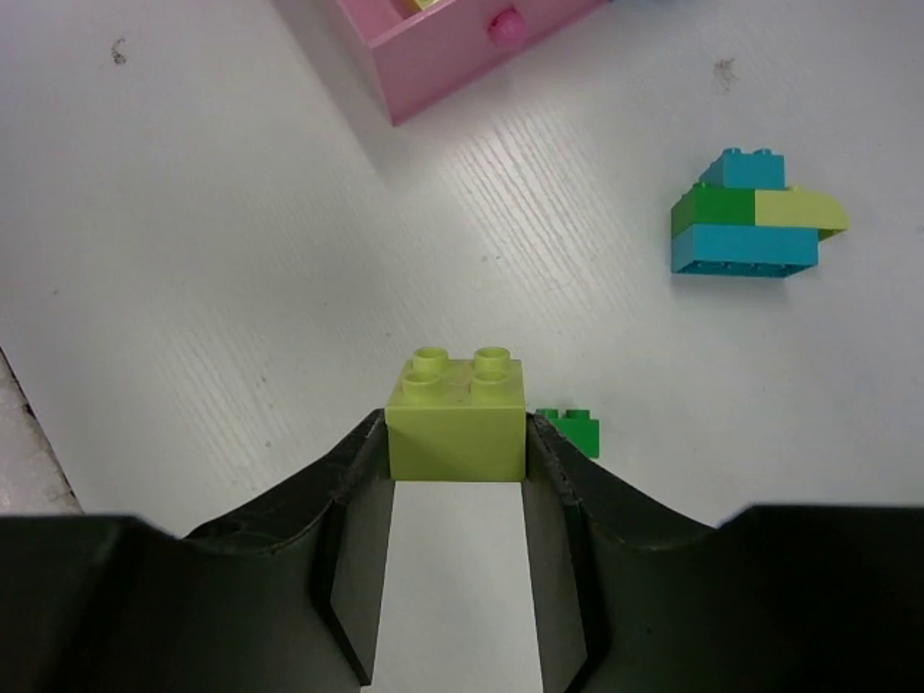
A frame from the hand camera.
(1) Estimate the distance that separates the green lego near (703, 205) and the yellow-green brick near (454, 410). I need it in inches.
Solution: about 8.7 in
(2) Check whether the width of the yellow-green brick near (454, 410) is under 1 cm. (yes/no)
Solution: no
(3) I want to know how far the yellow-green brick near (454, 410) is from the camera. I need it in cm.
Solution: about 12.4 cm
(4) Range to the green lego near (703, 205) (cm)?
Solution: about 28.5 cm
